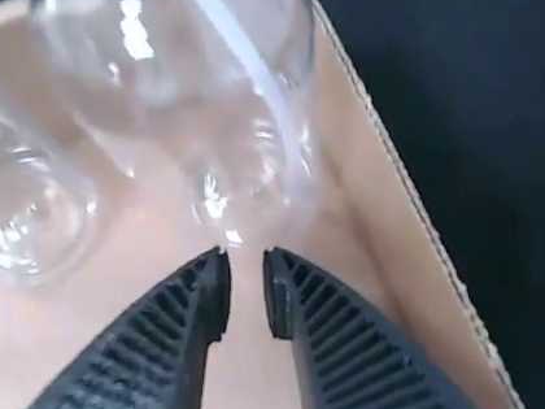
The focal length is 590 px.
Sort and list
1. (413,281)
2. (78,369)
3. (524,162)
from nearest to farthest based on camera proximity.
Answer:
1. (78,369)
2. (413,281)
3. (524,162)

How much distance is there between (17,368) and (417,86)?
0.14 meters

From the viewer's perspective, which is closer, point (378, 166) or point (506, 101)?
point (378, 166)

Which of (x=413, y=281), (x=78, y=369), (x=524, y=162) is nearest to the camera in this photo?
(x=78, y=369)

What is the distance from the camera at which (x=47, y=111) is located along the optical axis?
16.0 cm

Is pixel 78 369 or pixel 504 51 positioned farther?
pixel 504 51

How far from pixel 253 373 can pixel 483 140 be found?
90 mm

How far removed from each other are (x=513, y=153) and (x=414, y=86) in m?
0.03

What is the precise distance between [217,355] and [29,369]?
0.05 meters

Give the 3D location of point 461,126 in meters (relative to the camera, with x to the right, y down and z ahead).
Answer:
(0.055, -0.022, 0.168)

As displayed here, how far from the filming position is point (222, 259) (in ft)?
0.41

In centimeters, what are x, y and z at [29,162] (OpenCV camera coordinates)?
(-6.8, -1.2, 16.8)

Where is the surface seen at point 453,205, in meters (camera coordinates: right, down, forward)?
(0.050, 0.000, 0.161)

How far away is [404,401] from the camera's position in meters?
0.09

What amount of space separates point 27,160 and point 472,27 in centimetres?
13.6

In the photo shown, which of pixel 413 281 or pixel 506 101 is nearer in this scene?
pixel 413 281

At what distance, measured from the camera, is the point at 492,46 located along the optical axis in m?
0.17

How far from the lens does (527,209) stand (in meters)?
0.16

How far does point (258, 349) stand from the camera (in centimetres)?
15.0

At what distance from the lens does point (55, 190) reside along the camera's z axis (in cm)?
16.5

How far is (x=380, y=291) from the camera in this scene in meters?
0.15

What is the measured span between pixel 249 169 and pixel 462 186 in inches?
2.34

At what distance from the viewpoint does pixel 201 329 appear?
11.0 cm
